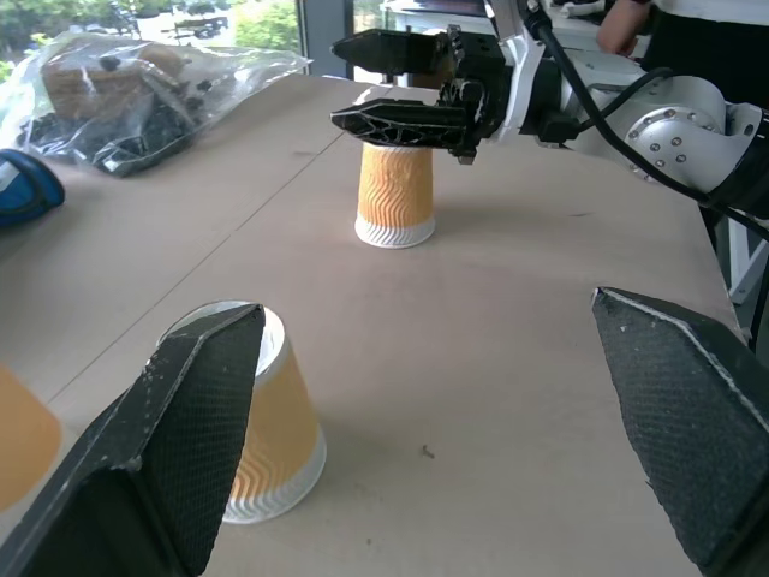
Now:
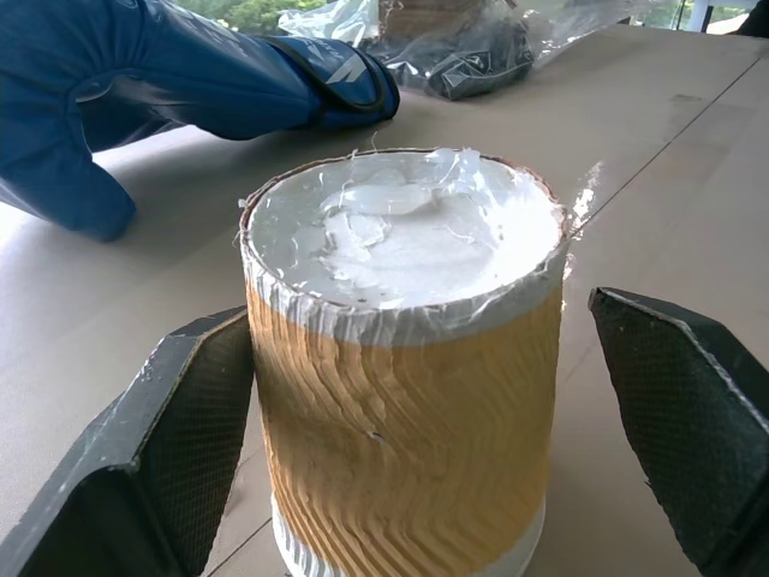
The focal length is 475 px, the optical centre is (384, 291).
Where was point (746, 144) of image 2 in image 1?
[316, 196]
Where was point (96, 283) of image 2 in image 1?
out of view
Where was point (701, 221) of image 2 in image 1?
[249, 270]
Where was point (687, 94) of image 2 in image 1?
[304, 150]
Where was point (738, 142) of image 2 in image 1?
[312, 195]
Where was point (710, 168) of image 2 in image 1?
[281, 222]
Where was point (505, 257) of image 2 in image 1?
out of view
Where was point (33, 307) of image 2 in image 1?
out of view
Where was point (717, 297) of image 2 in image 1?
hidden
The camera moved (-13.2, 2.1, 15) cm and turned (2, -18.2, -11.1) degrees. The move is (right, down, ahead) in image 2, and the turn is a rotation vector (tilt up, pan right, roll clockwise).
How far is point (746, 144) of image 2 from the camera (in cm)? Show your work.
In image 1: (316, 196)
Lens distortion: too large to triangulate
Depth by eye ≈ 28.9 cm
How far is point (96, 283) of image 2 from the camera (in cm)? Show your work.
In image 1: out of view, so can't triangulate
Depth by eye ≈ 19.5 cm
